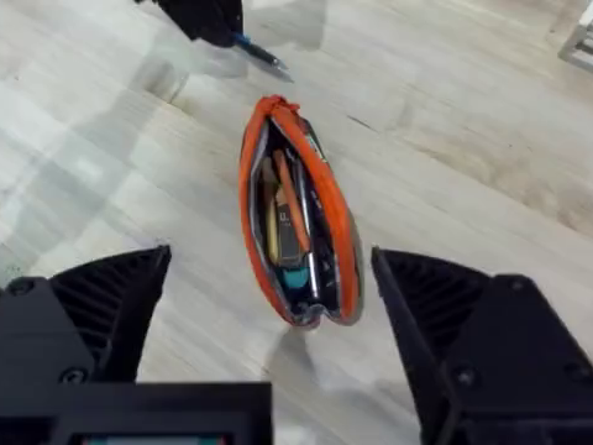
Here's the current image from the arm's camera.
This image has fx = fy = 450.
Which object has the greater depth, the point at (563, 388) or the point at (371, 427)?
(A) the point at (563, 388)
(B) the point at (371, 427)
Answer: (B) the point at (371, 427)
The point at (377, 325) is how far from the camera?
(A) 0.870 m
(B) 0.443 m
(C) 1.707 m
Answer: (B) 0.443 m
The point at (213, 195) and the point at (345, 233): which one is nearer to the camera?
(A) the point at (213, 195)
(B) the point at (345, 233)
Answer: (B) the point at (345, 233)
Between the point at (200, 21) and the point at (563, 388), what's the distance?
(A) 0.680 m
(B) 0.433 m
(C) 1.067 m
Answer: (B) 0.433 m
